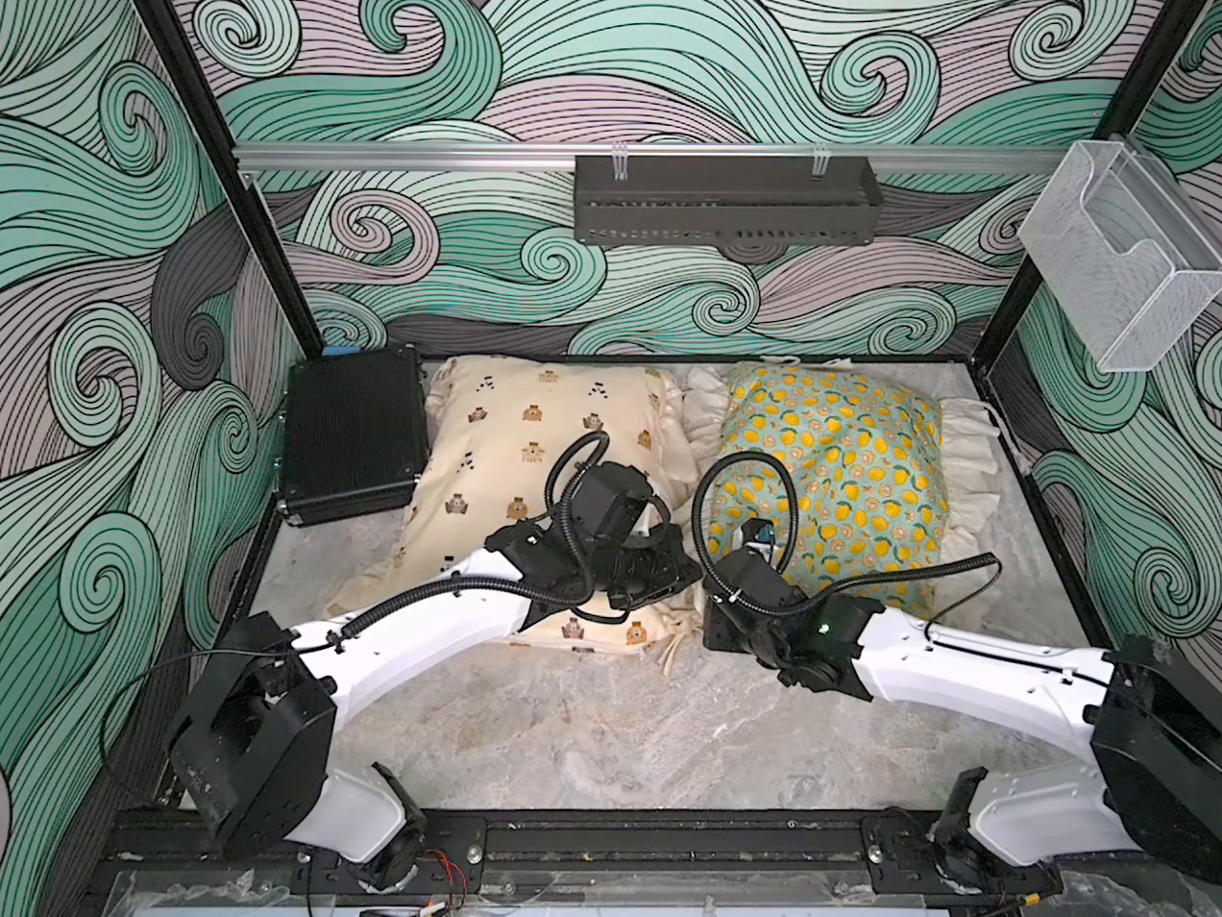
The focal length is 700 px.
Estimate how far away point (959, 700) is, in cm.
52.5
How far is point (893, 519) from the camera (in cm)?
95.0
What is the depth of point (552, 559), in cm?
60.1
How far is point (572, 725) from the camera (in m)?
0.839
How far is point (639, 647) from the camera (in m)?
0.867
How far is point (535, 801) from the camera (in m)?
0.786
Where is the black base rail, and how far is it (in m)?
(454, 856), 0.740 m
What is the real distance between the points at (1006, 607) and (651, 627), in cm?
48.0
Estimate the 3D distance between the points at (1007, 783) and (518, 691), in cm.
53.2
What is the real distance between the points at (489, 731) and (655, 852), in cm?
23.1
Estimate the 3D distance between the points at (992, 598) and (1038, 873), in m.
0.299
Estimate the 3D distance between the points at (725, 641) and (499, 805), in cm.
31.7
